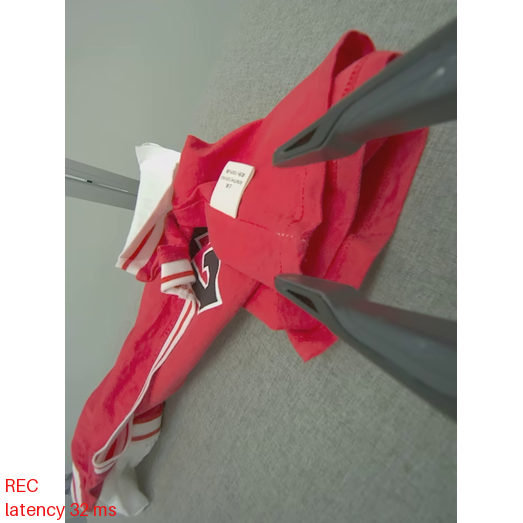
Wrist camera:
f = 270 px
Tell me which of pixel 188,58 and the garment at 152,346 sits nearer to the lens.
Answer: The closer one is the garment at 152,346.
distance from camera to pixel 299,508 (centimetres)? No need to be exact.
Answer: About 15 centimetres from the camera.
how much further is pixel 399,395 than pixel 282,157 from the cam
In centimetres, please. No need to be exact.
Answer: Roughly 3 centimetres farther from the camera.
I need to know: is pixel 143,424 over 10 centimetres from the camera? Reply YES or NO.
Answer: YES
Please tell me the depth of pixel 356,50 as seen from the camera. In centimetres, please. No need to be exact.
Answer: The camera is 12 centimetres from pixel 356,50.
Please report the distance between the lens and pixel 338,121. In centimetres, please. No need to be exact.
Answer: 7 centimetres, roughly.
